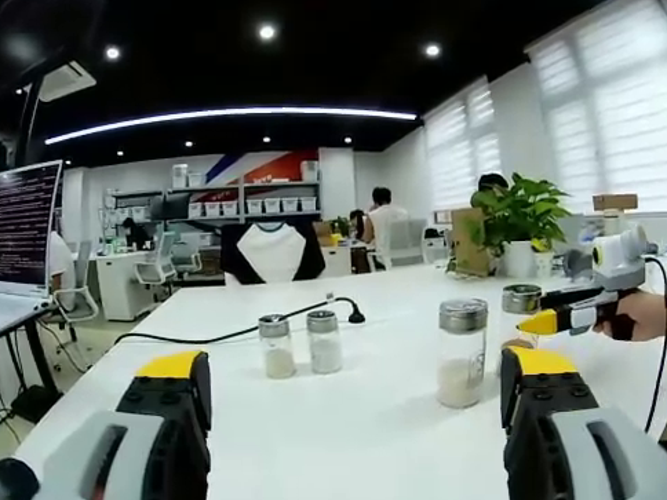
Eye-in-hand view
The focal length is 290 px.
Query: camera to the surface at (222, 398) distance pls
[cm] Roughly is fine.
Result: 33 centimetres
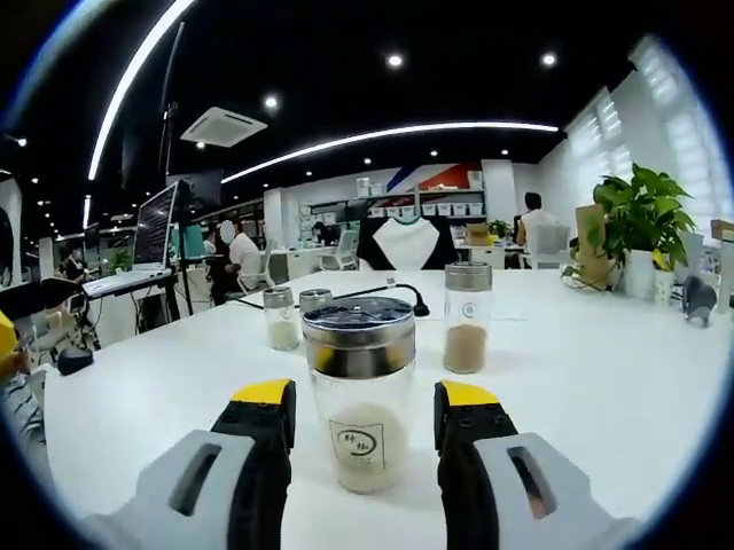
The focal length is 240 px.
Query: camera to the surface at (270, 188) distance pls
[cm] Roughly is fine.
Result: 537 centimetres
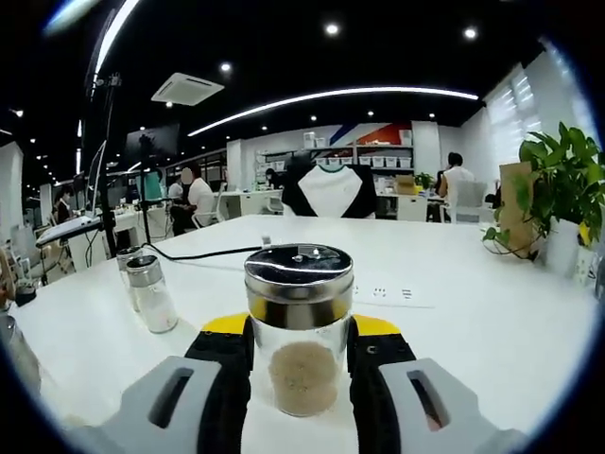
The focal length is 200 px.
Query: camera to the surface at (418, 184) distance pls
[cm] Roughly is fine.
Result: 244 centimetres
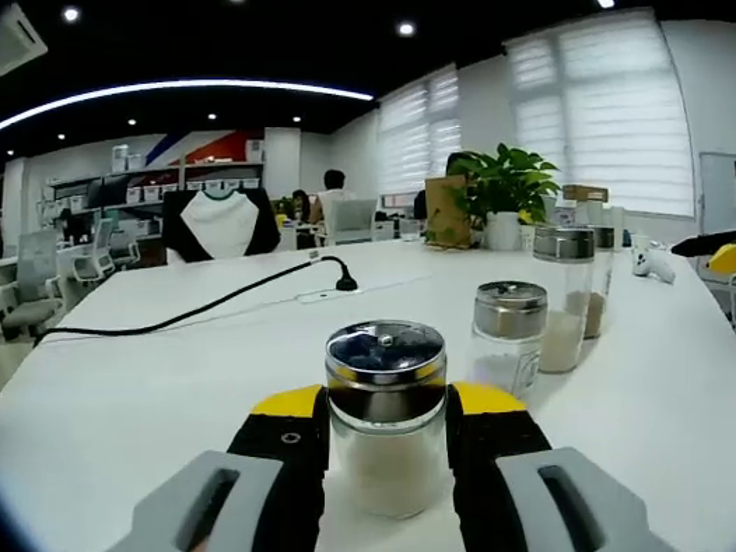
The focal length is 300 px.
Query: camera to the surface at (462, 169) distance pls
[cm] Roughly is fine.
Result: 90 centimetres
